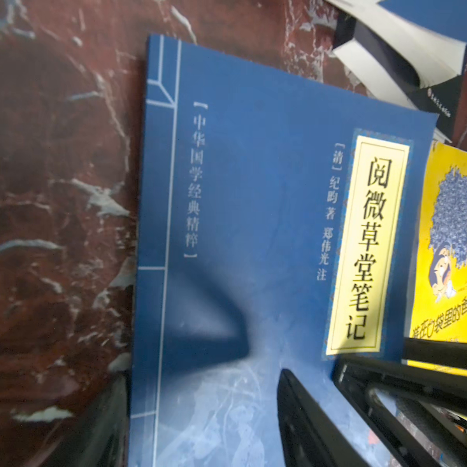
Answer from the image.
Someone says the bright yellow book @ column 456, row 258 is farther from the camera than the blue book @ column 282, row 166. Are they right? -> Yes
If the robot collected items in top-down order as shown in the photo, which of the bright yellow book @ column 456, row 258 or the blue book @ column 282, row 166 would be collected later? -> The bright yellow book
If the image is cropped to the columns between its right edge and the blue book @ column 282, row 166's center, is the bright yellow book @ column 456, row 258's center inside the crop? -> Yes
